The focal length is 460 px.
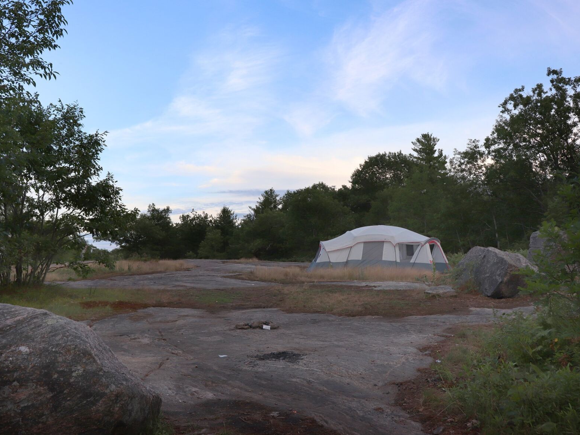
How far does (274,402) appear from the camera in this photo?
4701 mm

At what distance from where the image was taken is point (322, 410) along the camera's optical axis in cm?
454

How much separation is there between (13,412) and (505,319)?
5998 millimetres

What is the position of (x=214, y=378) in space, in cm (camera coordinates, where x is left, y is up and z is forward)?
(91, -195, 555)

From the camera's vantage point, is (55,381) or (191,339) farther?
(191,339)

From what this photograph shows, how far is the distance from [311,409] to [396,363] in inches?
91.4

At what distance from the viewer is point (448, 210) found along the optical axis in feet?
137

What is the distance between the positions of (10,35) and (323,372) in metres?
11.7

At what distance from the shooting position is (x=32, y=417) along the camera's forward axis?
3.12 meters

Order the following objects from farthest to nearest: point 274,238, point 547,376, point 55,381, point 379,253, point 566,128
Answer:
1. point 274,238
2. point 566,128
3. point 379,253
4. point 547,376
5. point 55,381

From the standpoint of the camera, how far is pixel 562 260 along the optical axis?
464cm

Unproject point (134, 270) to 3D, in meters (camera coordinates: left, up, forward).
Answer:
(9.48, -3.24, 28.00)

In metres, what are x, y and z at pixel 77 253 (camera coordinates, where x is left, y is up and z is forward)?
(6.83, -1.17, 14.72)

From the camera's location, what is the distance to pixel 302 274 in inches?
931

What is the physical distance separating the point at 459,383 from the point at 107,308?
9.20 meters

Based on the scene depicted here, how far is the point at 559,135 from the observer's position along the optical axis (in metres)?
36.0

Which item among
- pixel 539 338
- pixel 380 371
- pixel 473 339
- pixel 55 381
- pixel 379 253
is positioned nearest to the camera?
pixel 55 381

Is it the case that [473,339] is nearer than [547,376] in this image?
No

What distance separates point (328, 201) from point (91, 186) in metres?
40.6

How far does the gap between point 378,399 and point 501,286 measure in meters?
9.12

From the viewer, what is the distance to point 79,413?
320 centimetres

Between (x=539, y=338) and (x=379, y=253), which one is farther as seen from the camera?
(x=379, y=253)

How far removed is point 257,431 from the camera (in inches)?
153
